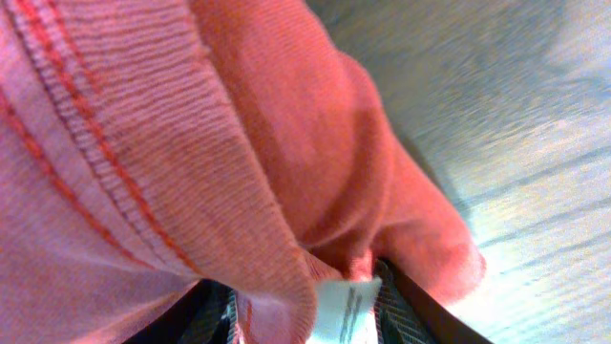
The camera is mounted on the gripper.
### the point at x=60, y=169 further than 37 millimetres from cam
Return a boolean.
True

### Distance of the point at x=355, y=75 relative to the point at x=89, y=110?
About 62 millimetres.

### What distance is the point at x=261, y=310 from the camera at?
About 90 millimetres.

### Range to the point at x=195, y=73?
About 67 millimetres.

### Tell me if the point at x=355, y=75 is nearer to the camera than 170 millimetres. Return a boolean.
True

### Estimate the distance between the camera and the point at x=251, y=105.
About 76 millimetres.

